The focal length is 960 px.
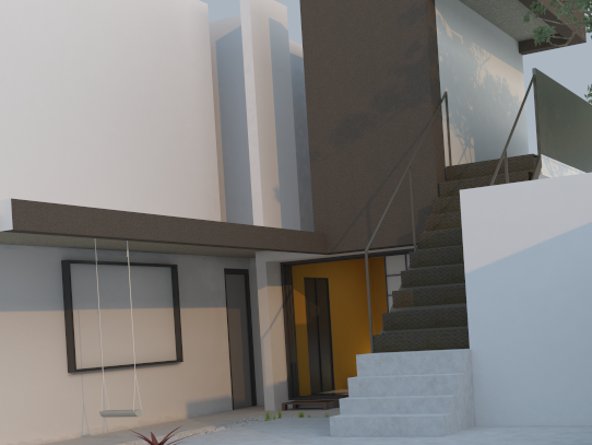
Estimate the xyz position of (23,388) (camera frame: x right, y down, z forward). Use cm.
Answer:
(-294, 179, 1044)

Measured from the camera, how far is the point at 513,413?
28.6 ft

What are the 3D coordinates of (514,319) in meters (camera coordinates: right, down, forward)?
(2.02, 0.89, 8.79)

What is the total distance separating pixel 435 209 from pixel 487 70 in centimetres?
311

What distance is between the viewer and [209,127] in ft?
45.6

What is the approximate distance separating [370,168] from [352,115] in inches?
29.0

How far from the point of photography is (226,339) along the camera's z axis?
13.6 meters

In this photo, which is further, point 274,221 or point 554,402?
point 274,221

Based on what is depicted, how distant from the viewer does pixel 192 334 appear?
13012 mm

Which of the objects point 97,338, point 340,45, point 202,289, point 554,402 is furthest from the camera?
point 202,289

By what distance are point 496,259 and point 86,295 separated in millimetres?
5002

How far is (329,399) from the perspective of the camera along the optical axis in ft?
42.6

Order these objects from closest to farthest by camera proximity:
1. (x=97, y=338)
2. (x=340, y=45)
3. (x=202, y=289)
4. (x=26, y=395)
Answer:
(x=26, y=395)
(x=97, y=338)
(x=340, y=45)
(x=202, y=289)

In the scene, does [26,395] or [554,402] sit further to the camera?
[26,395]

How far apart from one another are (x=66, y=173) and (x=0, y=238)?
5.40 feet

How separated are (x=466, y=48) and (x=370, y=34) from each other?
1504mm

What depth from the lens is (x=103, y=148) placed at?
11993mm

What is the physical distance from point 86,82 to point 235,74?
3274 millimetres

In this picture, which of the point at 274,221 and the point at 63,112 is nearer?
the point at 63,112

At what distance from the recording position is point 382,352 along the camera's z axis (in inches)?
382

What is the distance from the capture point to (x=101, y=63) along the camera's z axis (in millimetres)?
12147

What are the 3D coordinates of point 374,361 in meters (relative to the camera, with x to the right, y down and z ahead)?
(0.76, 1.36, 9.36)

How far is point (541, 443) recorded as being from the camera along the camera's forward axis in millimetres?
7387
